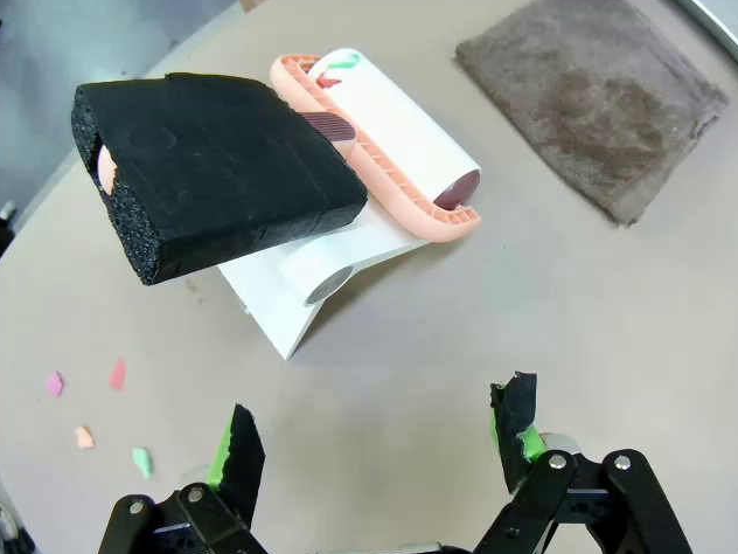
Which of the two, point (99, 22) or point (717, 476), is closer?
point (717, 476)

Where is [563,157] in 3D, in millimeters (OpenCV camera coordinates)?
(118, -75, 233)

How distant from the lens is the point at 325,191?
0.458 feet

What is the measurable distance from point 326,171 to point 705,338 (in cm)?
25.7

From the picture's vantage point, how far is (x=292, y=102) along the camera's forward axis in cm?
19.8

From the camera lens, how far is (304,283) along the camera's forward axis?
0.506ft

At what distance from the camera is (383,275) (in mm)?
244

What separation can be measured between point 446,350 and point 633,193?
15.2cm

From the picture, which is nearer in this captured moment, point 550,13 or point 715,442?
point 715,442

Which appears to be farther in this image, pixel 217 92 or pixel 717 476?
pixel 717 476

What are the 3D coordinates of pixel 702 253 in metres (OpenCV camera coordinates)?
(0.224, -0.019, 0.222)

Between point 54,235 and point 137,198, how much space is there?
0.27 m

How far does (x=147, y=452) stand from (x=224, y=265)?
14.2 cm

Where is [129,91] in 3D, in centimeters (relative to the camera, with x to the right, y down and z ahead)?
(-8.0, -6.2, 11.6)

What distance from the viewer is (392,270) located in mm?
244

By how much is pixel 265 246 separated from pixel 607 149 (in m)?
0.22

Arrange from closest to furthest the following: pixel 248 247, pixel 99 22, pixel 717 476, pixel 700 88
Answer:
pixel 248 247 → pixel 717 476 → pixel 700 88 → pixel 99 22

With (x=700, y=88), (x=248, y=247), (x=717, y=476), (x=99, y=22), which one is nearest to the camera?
(x=248, y=247)

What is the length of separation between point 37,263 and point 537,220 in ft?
1.26

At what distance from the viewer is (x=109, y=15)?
1.01 meters

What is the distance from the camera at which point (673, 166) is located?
0.709 ft

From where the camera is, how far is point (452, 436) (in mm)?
226

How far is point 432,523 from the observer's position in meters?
0.22
